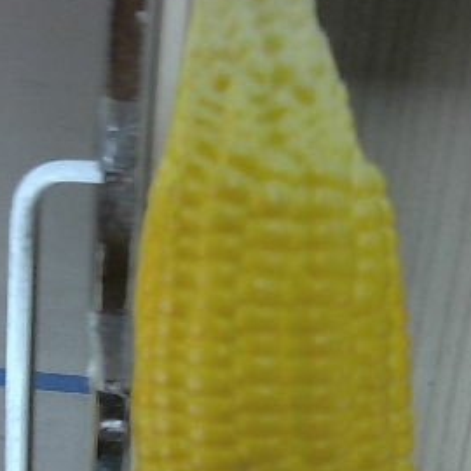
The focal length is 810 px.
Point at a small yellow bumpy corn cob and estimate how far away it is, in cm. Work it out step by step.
Position in the image: (273, 403)
Endpoints: (137, 333), (405, 326)
Size in pixels = √((405 − 137)² + (333 − 326)²) = 268 px
Physical size ≈ 4.1 cm
Depth = focal length × physical size / size in pixels = 810 × 4.1 / 268 = 12.4 cm
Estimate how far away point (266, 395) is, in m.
0.115
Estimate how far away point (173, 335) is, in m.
0.120
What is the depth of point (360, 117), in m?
0.254
